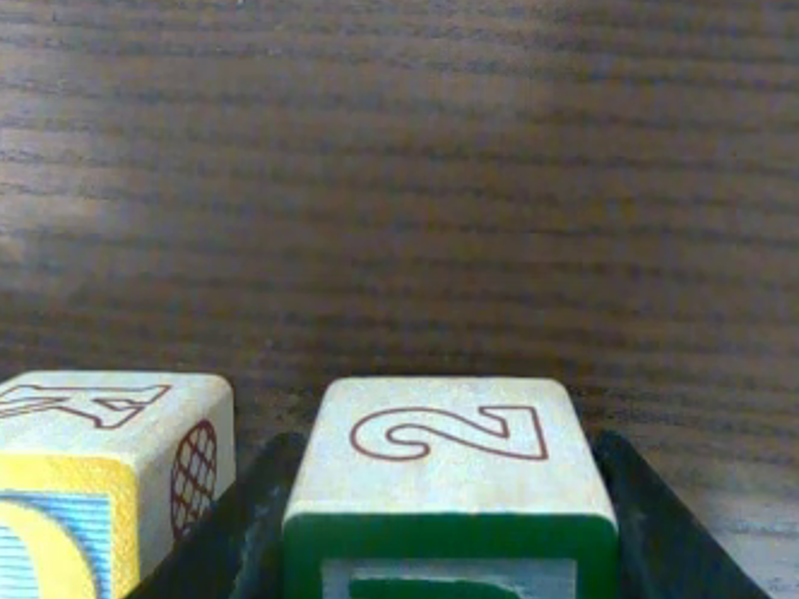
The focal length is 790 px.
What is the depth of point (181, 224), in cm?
10.4
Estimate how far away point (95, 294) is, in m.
0.105
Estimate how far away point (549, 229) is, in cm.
10.1
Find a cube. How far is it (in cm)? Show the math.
Pixel: (446, 518)
Opposite edges: (287, 507), (610, 507)
Apparent size = 610 − 287 = 323 px
Physical size ≈ 2.9 cm
Depth = focal length × physical size ÷ apparent size = 790 × 2.9 ÷ 323 = 7.1 cm
